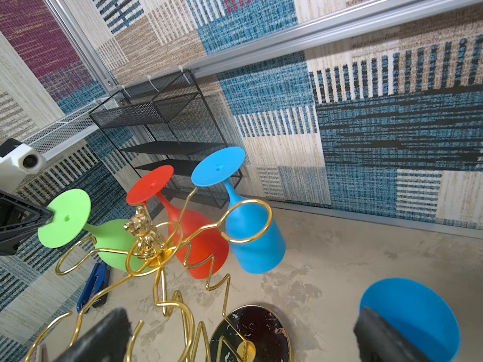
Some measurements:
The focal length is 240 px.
Is the blue cup at (x=412, y=308) positioned to the left or right of the gripper in this frame? Reply in plain English. -> Measured against the claw, the blue cup at (x=412, y=308) lies right.
What's the along-axis gap between the gripper tips and the blue cup at (x=412, y=308) in meters? Reply in plain English. -> The gripper's remaining advance to be level with the blue cup at (x=412, y=308) is 0.119 meters.
